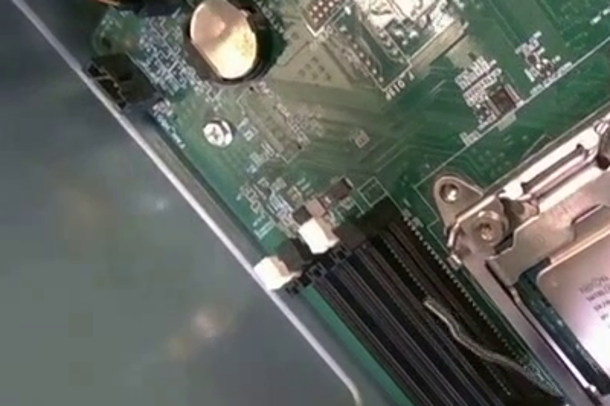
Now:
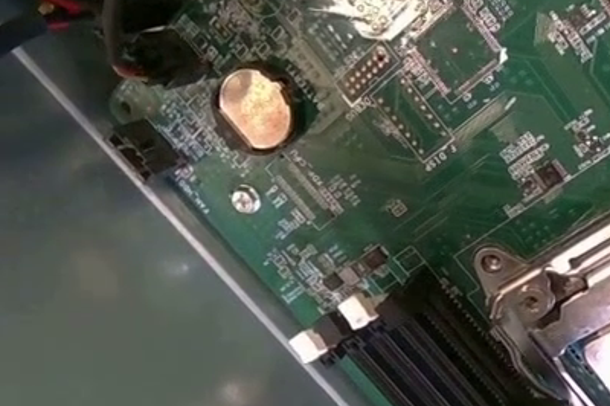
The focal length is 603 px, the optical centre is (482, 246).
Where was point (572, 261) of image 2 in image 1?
[524, 186]
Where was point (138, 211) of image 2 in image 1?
[118, 145]
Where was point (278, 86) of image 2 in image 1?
[244, 14]
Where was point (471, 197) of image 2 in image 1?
[430, 125]
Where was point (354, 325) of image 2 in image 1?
[314, 250]
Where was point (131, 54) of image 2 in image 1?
out of view
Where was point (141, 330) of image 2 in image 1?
[109, 247]
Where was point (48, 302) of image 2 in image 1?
[17, 211]
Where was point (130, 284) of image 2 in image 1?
[101, 204]
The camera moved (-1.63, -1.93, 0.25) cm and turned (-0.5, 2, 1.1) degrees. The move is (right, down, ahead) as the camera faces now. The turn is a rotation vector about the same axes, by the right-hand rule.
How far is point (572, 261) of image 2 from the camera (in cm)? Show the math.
Match in image 1: (524, 186)
Lens distortion: small
With the camera's turn undone = (524, 186) rotated by (0.5, -2, -1.1) degrees = (502, 180)
Disparity in y = 180 - 261 = -81 px
Pixels from centre = 180 - 246 = -66 px
Depth = (focal length * move down - pixels from centre * move ahead) / disparity = (603 * (-1.93) - (-66) * 0.25) / (-81) = (-1163.79 - (-16.5)) / (-81) = -1147.29 / (-81) = 14.2 cm
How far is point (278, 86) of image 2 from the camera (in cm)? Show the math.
Match in image 1: (244, 14)
Lens distortion: small
With the camera's turn undone = (244, 14) rotated by (0.5, -2, -1.1) degrees = (214, 9)
Disparity in y = 9 - 86 = -77 px
Pixels from centre = 9 - 246 = -237 px
Depth = (focal length * move down - pixels from centre * move ahead) / disparity = (603 * (-1.93) - (-237) * 0.25) / (-77) = (-1163.79 - (-59.25)) / (-77) = -1104.54 / (-77) = 14.3 cm
